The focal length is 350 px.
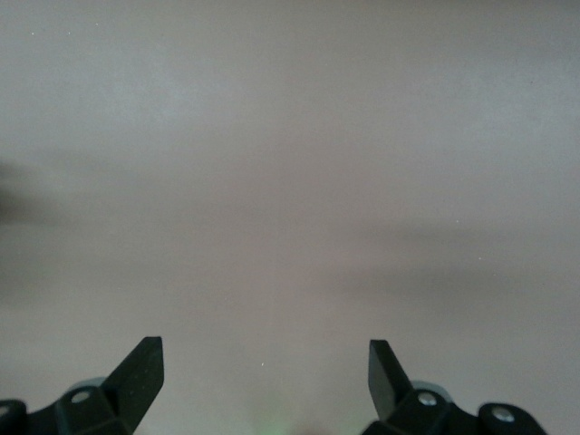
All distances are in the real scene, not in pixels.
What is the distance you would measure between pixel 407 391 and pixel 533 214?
1.938 feet

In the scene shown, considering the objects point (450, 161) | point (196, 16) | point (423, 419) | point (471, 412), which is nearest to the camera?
point (423, 419)

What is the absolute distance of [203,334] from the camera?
0.623 m

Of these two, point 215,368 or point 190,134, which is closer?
point 190,134

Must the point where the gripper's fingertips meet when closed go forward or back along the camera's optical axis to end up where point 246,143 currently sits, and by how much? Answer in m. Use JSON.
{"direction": "forward", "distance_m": 0.392}

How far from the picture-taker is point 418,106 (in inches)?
21.39

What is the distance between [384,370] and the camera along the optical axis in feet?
0.400

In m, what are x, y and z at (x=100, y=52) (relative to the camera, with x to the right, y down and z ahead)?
(-0.293, -0.254, 0.529)

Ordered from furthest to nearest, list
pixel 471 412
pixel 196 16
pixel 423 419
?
pixel 471 412 → pixel 196 16 → pixel 423 419

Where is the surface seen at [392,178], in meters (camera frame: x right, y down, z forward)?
(0.162, -0.065, 0.566)

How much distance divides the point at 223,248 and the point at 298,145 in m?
0.212

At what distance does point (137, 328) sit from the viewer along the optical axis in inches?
24.44

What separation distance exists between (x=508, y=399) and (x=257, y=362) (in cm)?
46.9

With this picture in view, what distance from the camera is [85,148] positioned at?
0.558m

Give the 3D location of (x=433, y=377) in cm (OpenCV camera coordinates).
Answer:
(25.8, 29.0, 63.6)

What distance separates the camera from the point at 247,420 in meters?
0.658

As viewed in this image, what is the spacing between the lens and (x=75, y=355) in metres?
0.632

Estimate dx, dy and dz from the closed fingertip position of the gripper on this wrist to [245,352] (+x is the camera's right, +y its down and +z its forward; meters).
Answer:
(-0.074, 0.182, 0.466)

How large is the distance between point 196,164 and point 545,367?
711 mm

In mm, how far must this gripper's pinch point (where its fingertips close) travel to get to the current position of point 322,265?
436

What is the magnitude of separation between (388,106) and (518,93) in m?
0.203

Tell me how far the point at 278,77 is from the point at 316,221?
0.234 meters

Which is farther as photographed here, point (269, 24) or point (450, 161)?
point (450, 161)

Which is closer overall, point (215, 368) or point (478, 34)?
point (478, 34)

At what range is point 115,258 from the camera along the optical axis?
0.595 metres

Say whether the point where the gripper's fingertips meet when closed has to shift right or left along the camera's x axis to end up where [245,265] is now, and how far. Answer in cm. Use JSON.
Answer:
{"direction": "left", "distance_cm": 6.9}

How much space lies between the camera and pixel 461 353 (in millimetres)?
626
